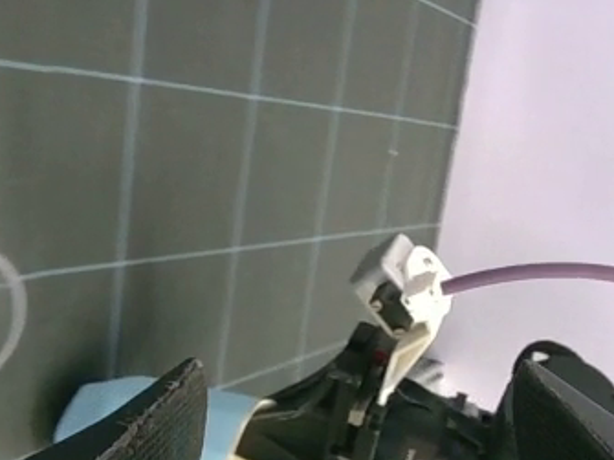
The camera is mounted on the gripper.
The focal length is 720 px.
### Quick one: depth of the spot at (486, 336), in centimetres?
Approximately 86.4 cm

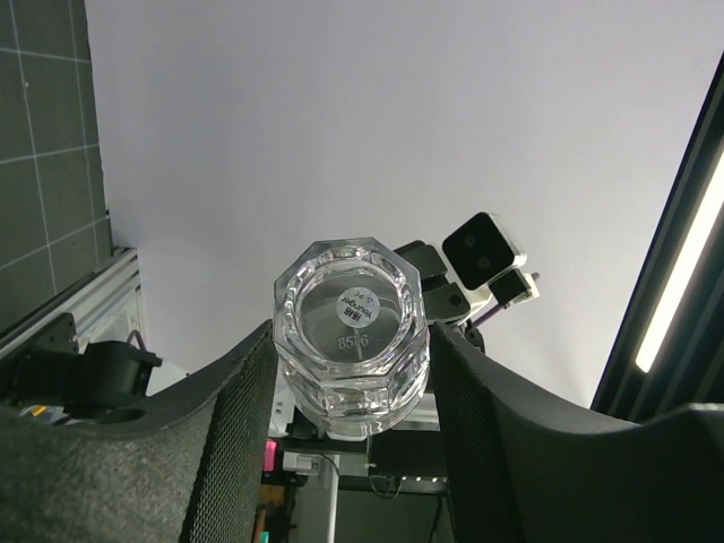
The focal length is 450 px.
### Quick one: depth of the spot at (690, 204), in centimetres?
Approximately 224.0 cm

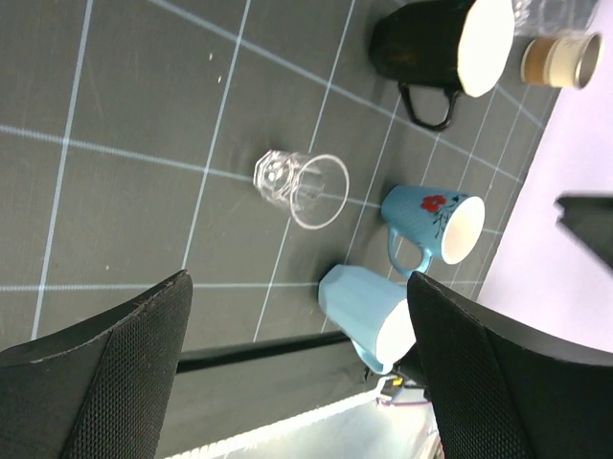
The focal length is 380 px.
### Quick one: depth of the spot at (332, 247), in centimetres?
Approximately 45.4 cm

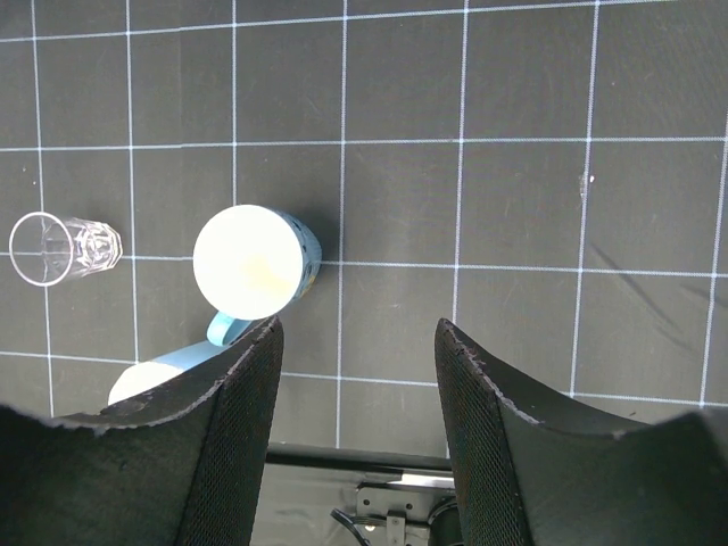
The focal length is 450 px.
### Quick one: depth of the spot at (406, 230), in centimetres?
Approximately 39.7 cm

